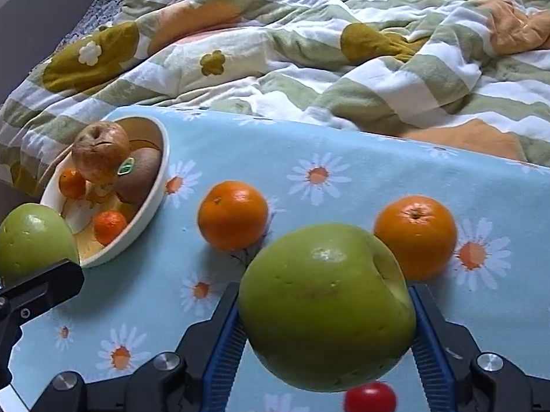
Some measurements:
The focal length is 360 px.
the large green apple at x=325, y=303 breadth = 4.8 cm
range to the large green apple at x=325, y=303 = 8.6 cm
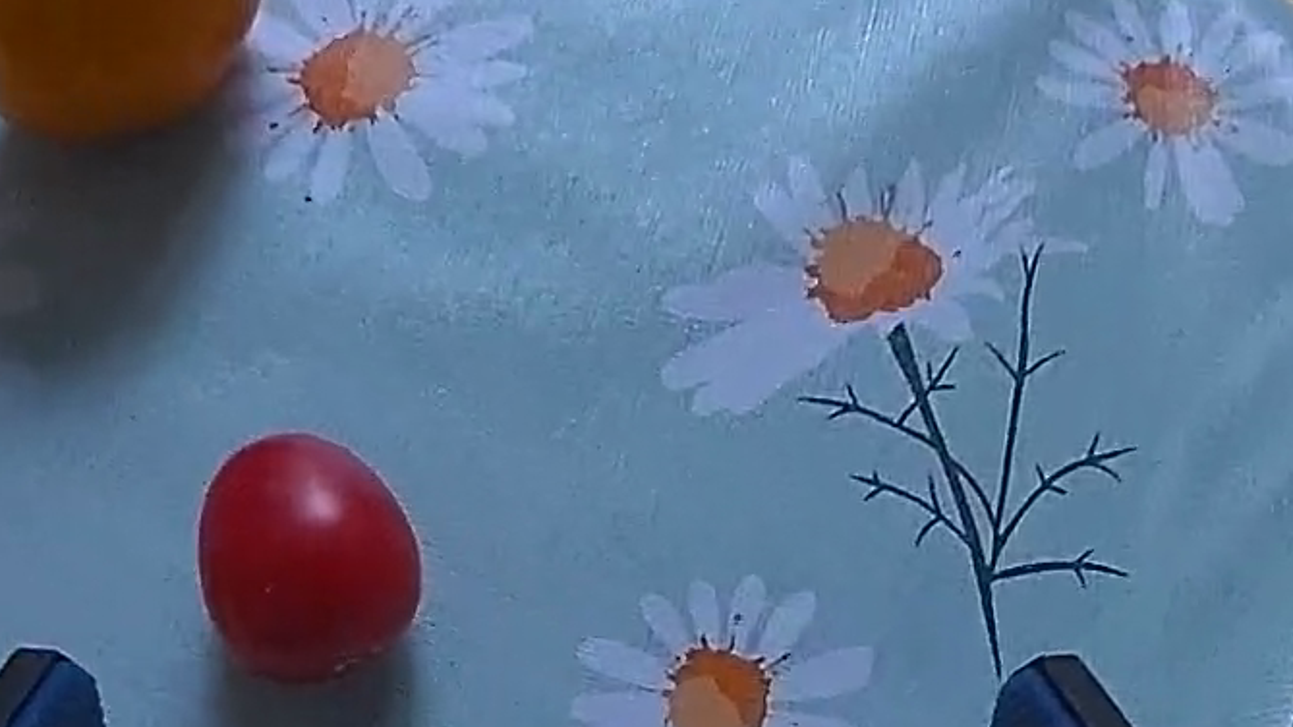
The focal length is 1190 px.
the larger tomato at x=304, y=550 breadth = 2.9 cm
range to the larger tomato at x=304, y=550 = 14.8 cm
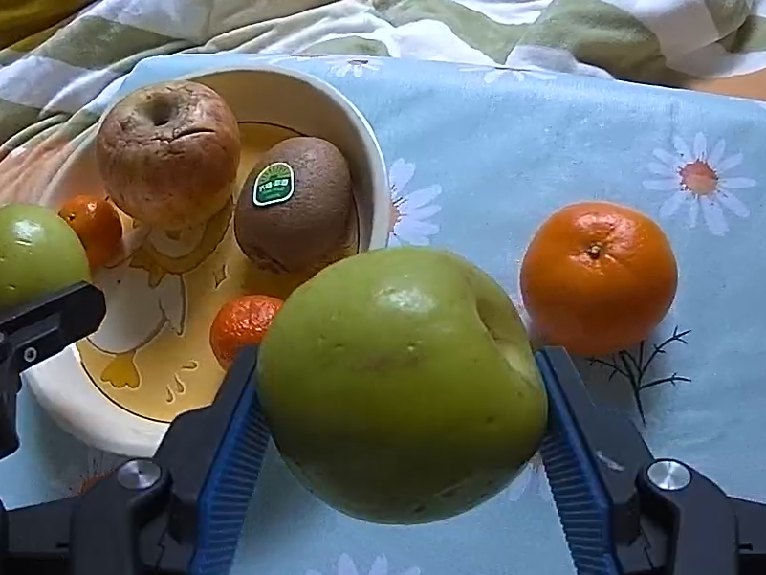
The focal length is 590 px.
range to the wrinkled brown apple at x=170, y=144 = 23.5 cm
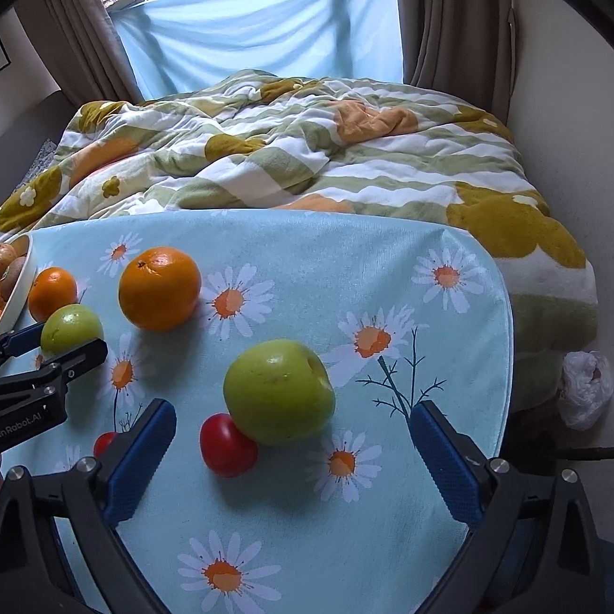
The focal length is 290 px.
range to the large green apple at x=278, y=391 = 11.8 cm
